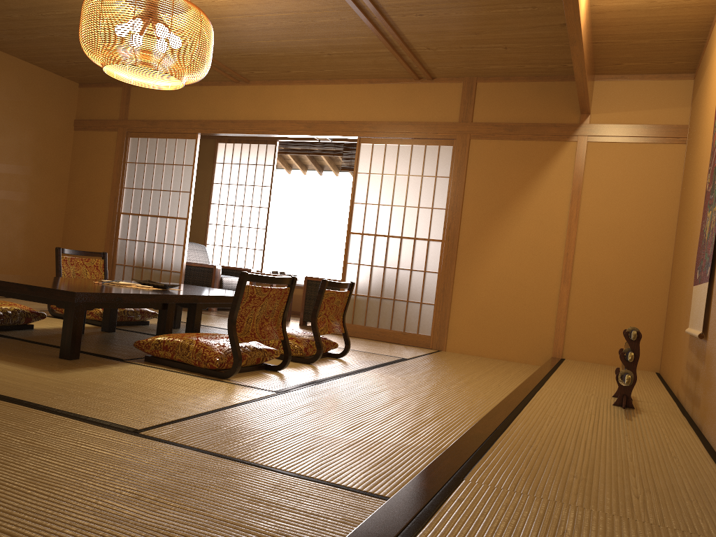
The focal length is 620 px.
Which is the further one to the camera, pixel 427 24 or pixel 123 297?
pixel 427 24

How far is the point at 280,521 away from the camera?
1.44 metres

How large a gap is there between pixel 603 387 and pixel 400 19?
2.94 metres

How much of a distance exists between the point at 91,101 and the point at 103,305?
4.96m

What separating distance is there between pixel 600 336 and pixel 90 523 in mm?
4617

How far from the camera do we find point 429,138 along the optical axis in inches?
227

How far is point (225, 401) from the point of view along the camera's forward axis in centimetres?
261

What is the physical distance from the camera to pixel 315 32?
5.00 metres

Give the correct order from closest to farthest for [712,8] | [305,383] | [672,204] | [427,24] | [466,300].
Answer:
1. [305,383]
2. [712,8]
3. [427,24]
4. [672,204]
5. [466,300]

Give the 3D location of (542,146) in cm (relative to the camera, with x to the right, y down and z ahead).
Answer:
(160, -117, 538)

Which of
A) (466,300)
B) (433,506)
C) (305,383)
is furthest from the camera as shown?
(466,300)

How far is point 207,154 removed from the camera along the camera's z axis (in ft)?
28.7

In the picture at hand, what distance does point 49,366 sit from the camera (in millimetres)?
2905

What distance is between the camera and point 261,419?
2.36 m

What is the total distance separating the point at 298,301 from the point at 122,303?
468 centimetres

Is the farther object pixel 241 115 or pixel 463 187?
pixel 241 115

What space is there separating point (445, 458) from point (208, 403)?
115 cm

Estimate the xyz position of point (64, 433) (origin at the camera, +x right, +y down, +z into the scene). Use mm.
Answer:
(-904, 472, 1911)

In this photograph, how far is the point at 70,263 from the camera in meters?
4.99

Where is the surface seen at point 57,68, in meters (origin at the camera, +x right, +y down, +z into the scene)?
(-3.34, -2.36, 6.90)

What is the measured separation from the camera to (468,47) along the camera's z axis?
16.2 ft

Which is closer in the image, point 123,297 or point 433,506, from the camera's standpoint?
point 433,506

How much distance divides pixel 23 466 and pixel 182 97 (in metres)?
5.92
